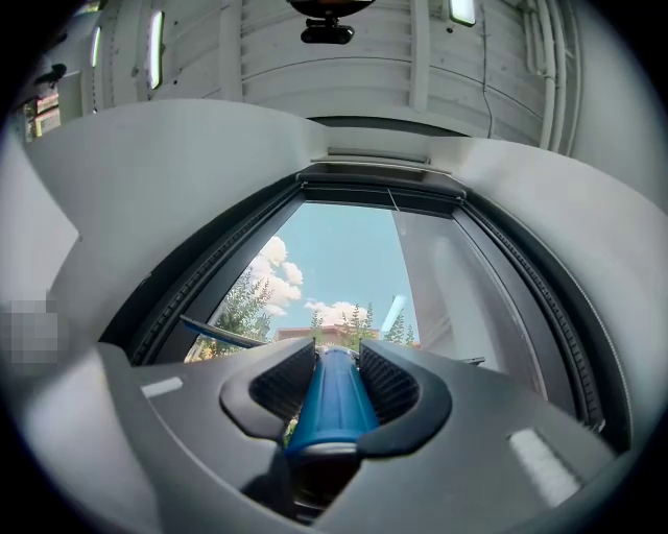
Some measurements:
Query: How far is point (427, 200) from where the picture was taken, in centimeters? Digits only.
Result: 54.2
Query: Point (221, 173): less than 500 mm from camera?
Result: yes
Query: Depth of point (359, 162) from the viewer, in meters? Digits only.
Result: 0.691
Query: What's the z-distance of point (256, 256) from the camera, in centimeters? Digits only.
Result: 36.5
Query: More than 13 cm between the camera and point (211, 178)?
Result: yes
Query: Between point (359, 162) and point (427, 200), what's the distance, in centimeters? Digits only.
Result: 38.1
